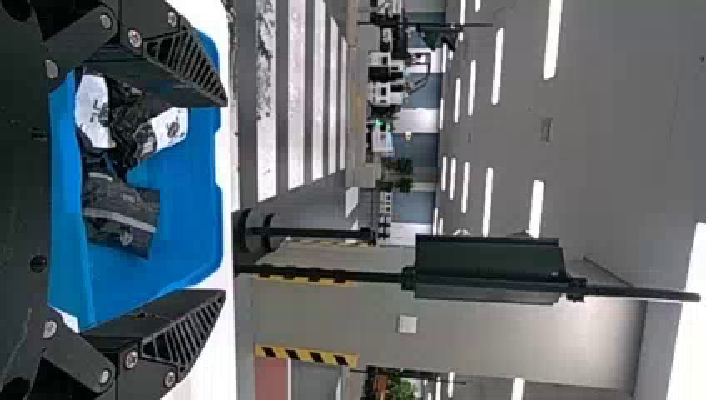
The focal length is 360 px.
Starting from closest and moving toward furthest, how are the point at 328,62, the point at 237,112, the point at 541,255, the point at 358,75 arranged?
the point at 541,255, the point at 237,112, the point at 328,62, the point at 358,75

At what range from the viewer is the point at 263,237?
9.628 feet

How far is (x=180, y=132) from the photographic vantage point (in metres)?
0.45

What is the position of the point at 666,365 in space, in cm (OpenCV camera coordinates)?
(186.3, 99.5, 212.6)

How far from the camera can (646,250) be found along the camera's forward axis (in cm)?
236.3

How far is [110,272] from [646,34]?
337.9cm

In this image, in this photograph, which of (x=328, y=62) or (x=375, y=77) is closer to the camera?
(x=328, y=62)

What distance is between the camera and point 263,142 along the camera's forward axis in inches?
111.38

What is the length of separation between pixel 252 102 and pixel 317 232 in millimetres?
1043

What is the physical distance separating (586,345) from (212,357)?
2.64 m

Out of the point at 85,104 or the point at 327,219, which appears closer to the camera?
the point at 85,104

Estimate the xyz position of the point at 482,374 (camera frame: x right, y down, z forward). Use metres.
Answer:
(0.920, 1.258, 2.563)

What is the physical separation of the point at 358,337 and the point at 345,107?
4.62m

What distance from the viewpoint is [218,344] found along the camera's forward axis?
0.68m

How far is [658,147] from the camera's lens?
7.610ft

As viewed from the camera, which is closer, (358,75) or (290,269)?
(290,269)

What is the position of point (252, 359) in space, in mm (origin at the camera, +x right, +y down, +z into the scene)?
(-772, 1227, 2739)

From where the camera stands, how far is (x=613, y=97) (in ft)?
9.42

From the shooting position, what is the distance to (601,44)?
10.157 ft

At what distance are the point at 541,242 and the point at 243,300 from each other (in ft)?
6.39

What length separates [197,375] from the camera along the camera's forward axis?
2.006 ft

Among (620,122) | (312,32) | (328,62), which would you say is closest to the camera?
(620,122)

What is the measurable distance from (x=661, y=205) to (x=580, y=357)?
3.703ft
